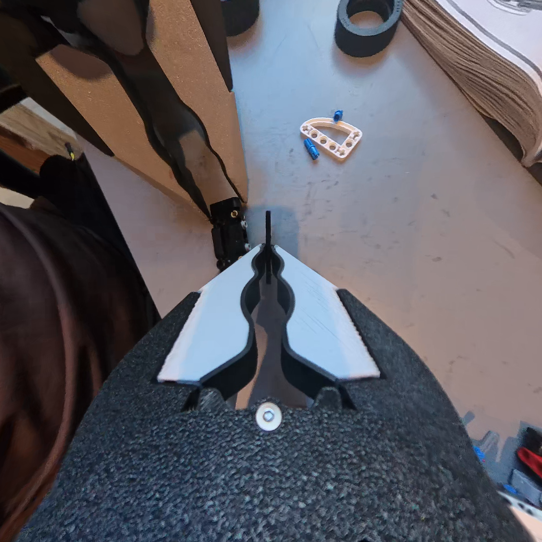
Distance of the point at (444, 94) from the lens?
157 mm
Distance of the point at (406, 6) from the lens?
155 mm
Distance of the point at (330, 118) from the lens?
161 mm
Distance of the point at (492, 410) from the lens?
141 mm
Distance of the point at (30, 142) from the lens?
624 mm
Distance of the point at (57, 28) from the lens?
93 mm
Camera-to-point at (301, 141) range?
167 mm
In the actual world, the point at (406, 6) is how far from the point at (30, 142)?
904 mm
